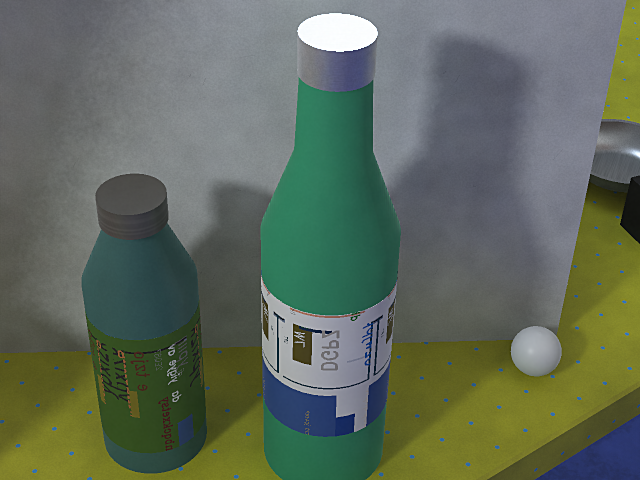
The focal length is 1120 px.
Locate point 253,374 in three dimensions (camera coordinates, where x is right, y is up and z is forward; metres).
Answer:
(-0.036, -0.072, 0.599)

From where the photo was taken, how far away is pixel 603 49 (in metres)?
0.51

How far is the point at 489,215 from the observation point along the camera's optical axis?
22.40 inches

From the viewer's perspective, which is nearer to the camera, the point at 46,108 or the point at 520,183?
the point at 46,108

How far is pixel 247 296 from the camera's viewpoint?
59.3 centimetres

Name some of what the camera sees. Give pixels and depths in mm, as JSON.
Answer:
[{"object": "ball", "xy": [536, 351], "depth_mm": 585}]

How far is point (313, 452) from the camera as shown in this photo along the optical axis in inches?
20.49

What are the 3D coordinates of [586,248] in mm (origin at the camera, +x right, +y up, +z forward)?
(165, -5, 691)

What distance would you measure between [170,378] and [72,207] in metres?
0.10

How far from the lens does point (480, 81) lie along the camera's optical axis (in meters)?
0.52

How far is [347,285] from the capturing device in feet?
1.50

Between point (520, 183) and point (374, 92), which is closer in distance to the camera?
point (374, 92)

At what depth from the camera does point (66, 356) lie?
607 millimetres

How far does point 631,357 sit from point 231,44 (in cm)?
28.5

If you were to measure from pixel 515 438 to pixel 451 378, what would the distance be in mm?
51

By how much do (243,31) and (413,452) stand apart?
0.735 feet

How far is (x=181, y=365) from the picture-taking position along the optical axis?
509 millimetres

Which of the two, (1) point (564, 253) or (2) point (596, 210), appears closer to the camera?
(1) point (564, 253)
